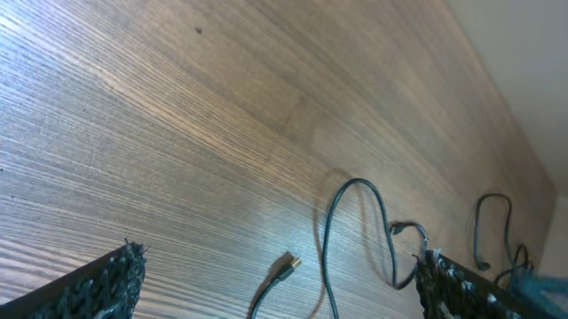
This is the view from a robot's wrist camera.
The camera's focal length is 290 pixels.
[request] The gold-tipped plug at (286, 269) nearer to the lens than the surface at (167, 300)? Return JSON.
[reply] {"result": false}
[request] If I'm looking through this camera, how far away is the surface at (36, 17)? I need it in centimetres. No need to be exact. Return JSON.
[reply] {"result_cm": 19}
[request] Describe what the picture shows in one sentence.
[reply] Dark cables, one ending in a plug with a metallic tip, lie on a brown wood-grain surface, with dark gripper fingers showing at the bottom corners.
[request] If I'm looking through this camera, how far away is the surface at (186, 134)? I need it in centimetres. No need to be exact. Return JSON.
[reply] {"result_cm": 25}
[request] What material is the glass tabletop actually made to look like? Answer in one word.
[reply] Wood
